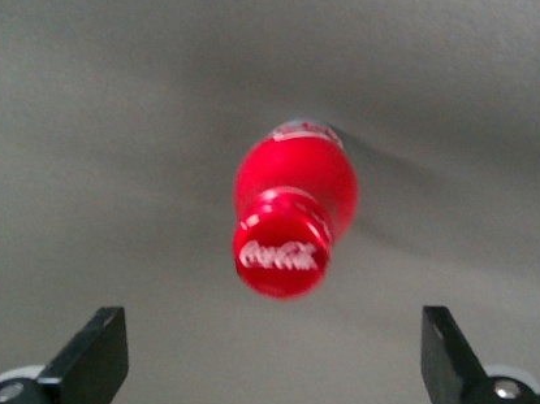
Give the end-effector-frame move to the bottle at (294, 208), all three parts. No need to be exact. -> Should be 1 cm right, 4 cm up and 1 cm back.
